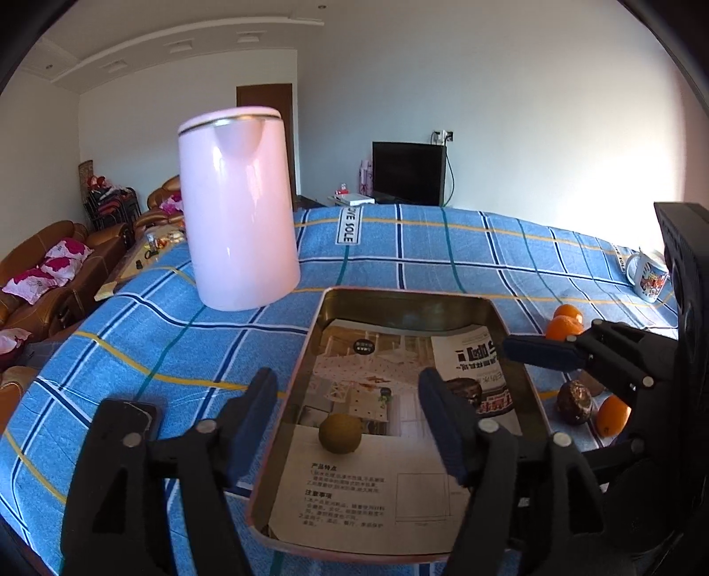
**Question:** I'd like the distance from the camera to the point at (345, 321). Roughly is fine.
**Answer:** roughly 0.25 meters

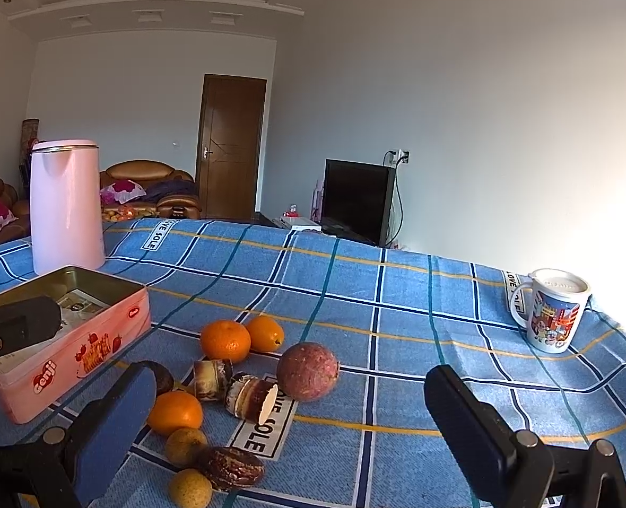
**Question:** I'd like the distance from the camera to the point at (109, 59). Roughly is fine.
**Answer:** roughly 3.18 meters

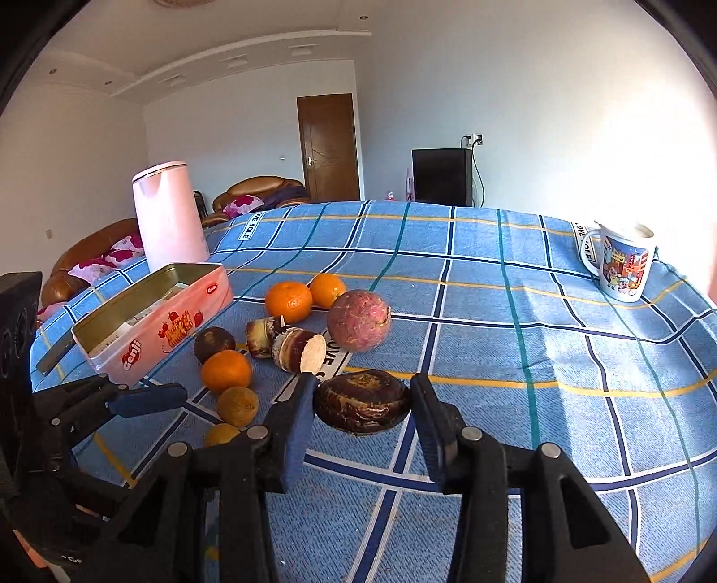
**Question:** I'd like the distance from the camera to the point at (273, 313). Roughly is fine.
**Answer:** roughly 0.26 meters

